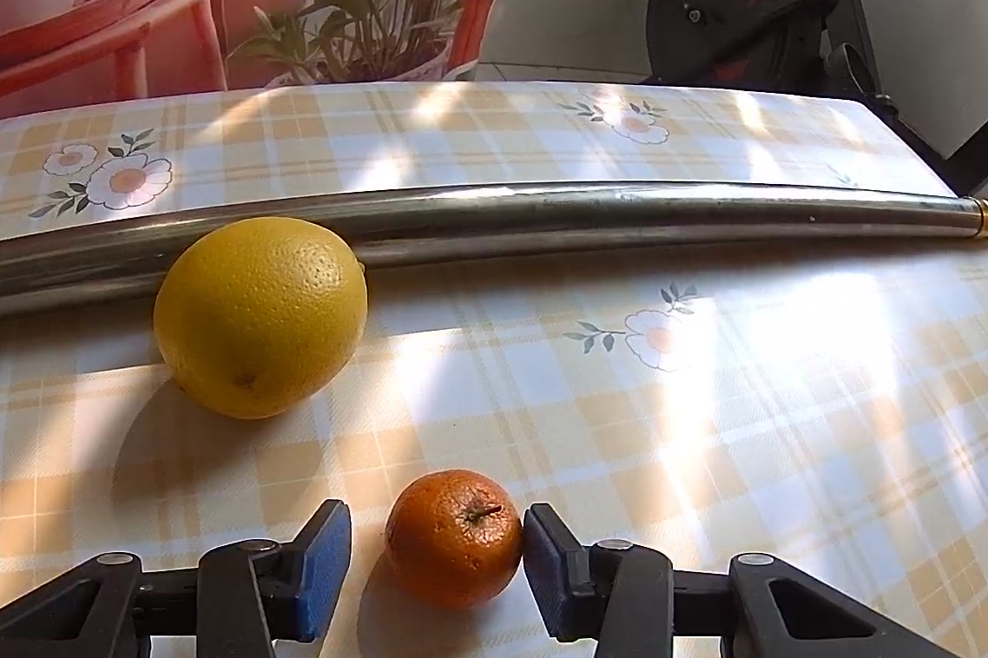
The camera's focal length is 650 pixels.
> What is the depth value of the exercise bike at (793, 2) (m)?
About 0.824 m
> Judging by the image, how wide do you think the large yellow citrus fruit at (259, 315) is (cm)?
About 6.1 cm
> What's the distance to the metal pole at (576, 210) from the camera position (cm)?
About 23.7 cm
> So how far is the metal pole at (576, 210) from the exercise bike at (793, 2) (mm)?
About 960 mm
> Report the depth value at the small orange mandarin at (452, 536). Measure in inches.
About 5.8 in
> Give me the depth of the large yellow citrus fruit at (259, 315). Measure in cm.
About 15.8 cm
